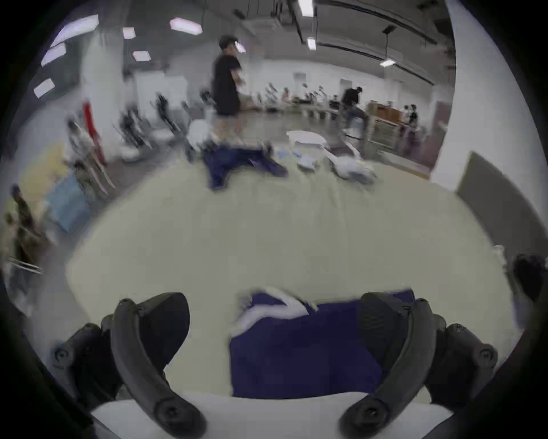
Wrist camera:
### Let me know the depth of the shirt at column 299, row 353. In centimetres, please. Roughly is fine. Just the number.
17

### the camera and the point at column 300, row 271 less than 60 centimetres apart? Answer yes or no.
yes

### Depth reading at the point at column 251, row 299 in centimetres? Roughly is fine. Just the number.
27

